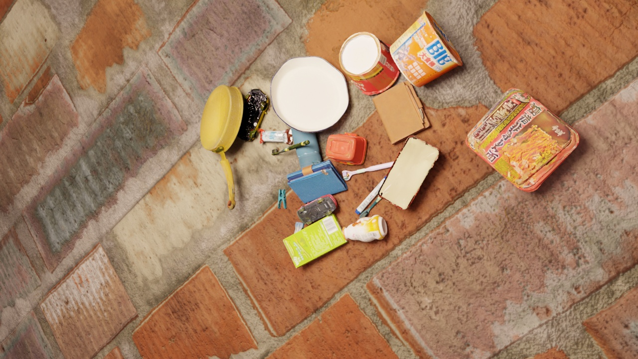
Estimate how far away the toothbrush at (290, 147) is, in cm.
122.5
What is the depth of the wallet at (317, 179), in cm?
120.0
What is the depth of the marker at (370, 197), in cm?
116.8
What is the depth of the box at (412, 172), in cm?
109.0
